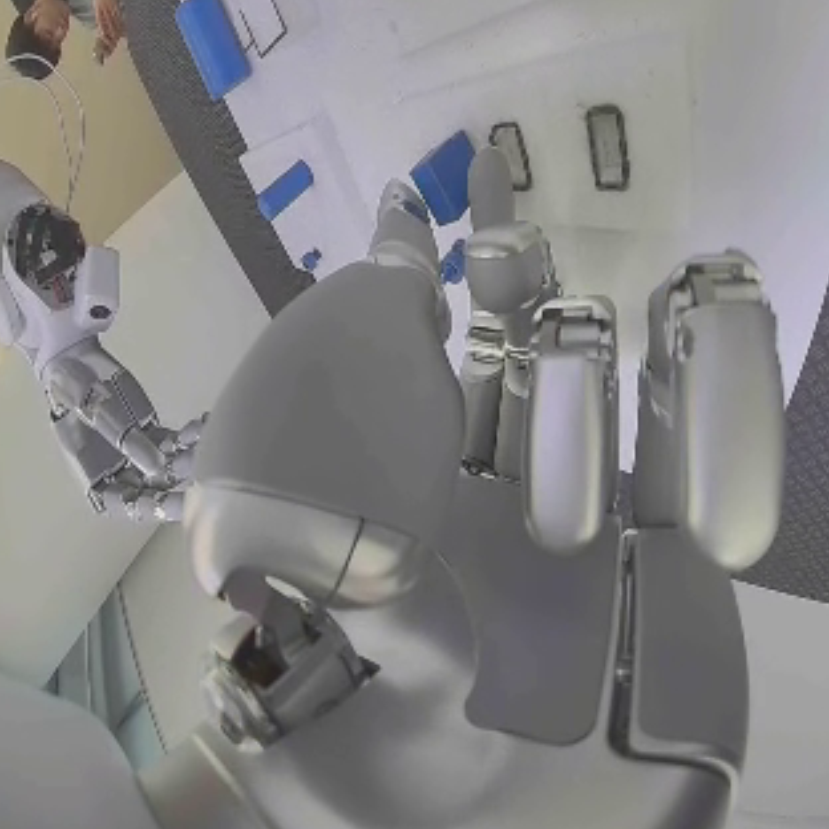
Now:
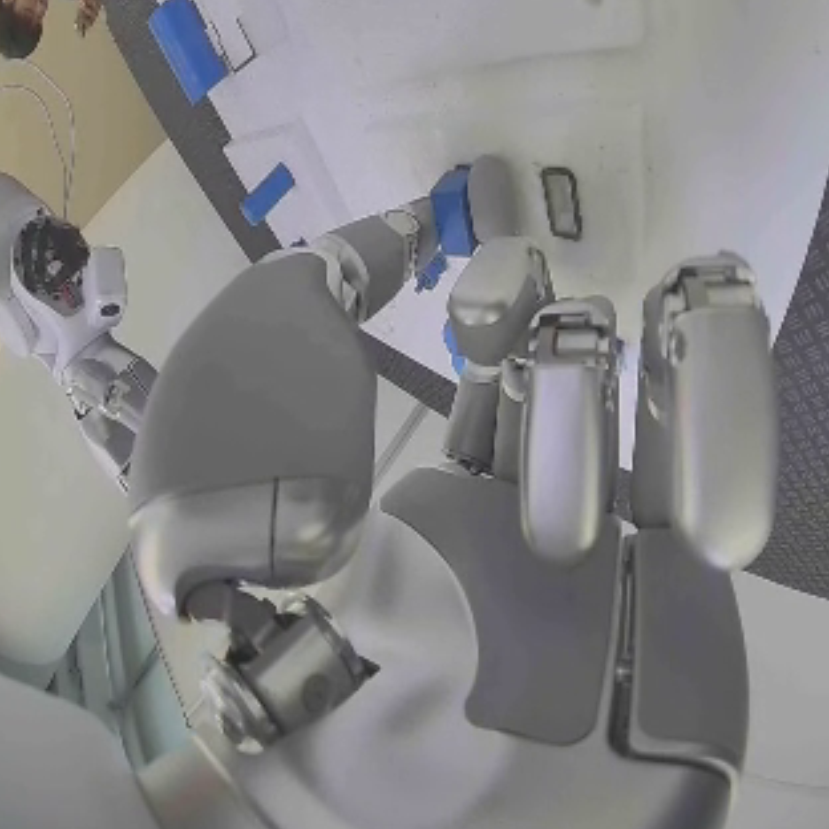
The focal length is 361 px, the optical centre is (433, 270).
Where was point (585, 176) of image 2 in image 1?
[634, 112]
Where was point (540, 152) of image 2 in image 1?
[585, 91]
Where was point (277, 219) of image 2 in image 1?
[288, 222]
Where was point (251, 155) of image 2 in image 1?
[268, 157]
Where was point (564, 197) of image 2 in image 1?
[610, 142]
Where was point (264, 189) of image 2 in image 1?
[278, 188]
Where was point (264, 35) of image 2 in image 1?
[296, 12]
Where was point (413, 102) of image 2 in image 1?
[449, 65]
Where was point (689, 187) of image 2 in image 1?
[734, 114]
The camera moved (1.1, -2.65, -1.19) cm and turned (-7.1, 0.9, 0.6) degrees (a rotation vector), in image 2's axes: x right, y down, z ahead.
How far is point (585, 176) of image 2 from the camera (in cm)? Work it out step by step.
Same point in image 1: (634, 112)
Lens distortion: too large to triangulate
Depth by eye: about 10.2 cm
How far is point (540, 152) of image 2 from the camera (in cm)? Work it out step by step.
Same point in image 1: (585, 91)
Lens distortion: too large to triangulate
Depth by eye: about 10.8 cm
